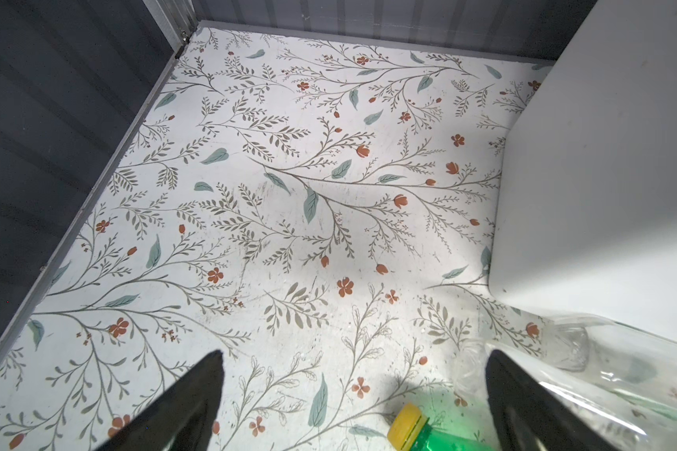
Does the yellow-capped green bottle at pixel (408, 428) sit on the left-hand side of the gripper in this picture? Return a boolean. false
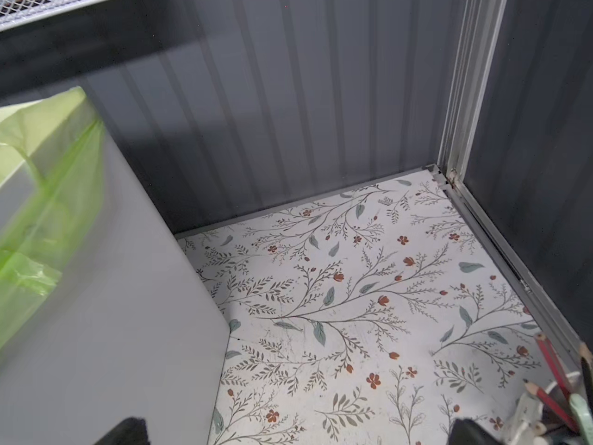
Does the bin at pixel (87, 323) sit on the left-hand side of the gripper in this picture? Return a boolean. true
